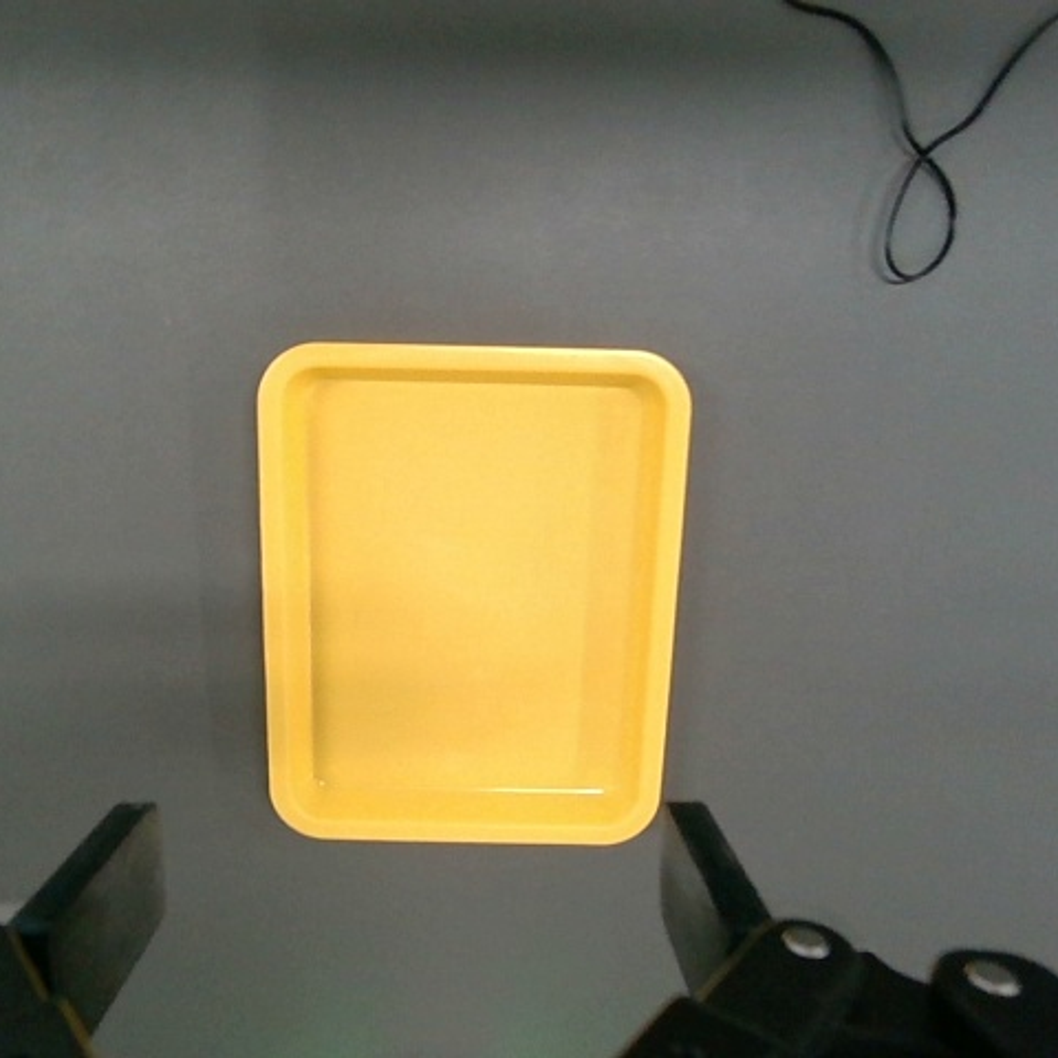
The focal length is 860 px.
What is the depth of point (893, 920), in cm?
62.1
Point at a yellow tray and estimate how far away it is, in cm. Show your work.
Position in the image: (472, 508)
Edge pixels: (464, 841), (475, 349)
Span in pixels = √((475 - 464)² + (841 - 349)²) = 492 px
Physical span ≈ 33.1 cm
Depth = focal length · physical span / span in pixels = 860 · 33.1 / 492 = 57.9 cm
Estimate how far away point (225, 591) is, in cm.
57.6
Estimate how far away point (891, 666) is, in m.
0.579
